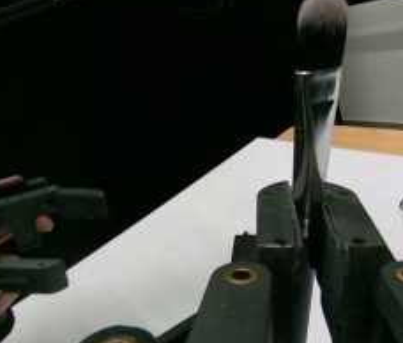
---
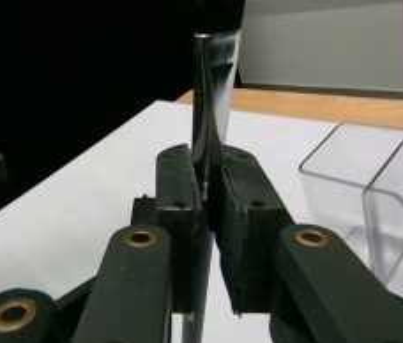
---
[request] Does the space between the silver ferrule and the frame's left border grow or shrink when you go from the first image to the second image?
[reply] shrink
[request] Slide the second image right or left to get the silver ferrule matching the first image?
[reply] right
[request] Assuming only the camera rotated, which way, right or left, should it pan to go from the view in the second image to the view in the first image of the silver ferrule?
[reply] left
